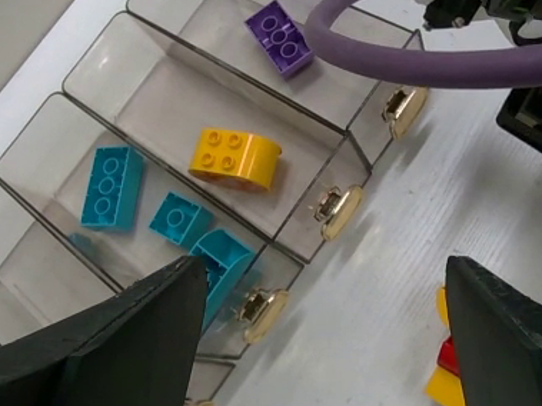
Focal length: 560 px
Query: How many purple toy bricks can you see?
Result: Just one.
Query: I wonder if the spot at pixel column 20, row 315 is further away from the camera than the spot at pixel column 456, row 122. Answer yes or no.
Result: Yes.
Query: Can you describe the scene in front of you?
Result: I'm looking down at clear bins with shiny gold-toned latches or handles on a pale surface, with toy bricks sorted inside by colour. A thick purple tube curves across the top right, and a few red and yellow pieces lie outside the bins near my dark gripper fingers.
Query: Tell me the distance between the camera and the purple lego @ column 281, row 39.
Result: 43.7 cm.
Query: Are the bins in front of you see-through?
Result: Yes, they're clear.
Query: Quick one: depth of the yellow lego @ column 235, row 156?
Result: 38.5 cm.
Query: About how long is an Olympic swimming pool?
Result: 50 metres.
